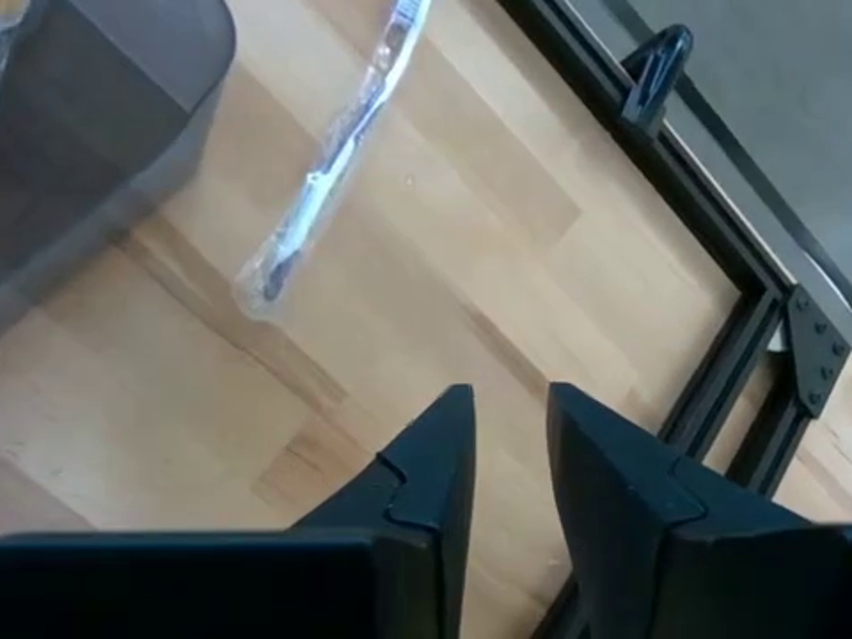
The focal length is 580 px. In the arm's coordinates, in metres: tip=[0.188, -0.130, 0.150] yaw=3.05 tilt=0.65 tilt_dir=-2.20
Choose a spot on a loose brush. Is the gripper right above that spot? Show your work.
Loose brush: at (334, 146)
Where the gripper would land: (358, 417)
Offset right in the picture ≈ -0.017 m
Offset up in the picture ≈ 0.125 m
Picture right, in the arm's axes = (cos(yaw), sin(yaw)) = (cos(3.05), sin(3.05)) = (-0.996, 0.091)
Picture up, in the arm's axes = (-sin(yaw), cos(yaw)) = (-0.091, -0.996)
Move = offset right · picture right + offset up · picture up = -0.017 · (-0.996, 0.091) + 0.125 · (-0.091, -0.996) = (0.006, -0.126) m
Goal = tip + move = (0.188, -0.130) + (0.006, -0.126) = (0.194, -0.256) m
Length of the move = √(0.006² + (-0.126)²) = 0.126 m
Lined up (within 0.02 m)? 0.126 ≥ 0.02, so no
